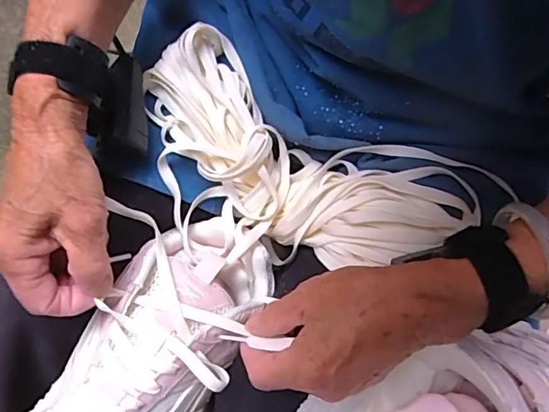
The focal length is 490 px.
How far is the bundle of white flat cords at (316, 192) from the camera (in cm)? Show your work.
Edge pixels: (158, 58), (475, 225)
True size ≈ 27.6 cm
Size in the image = sqrt((475 - 158)^2 + (225 - 58)^2) = 358 px
Depth = focal length * true size / size in the image = 490 * 27.6 / 358 = 37.8 cm
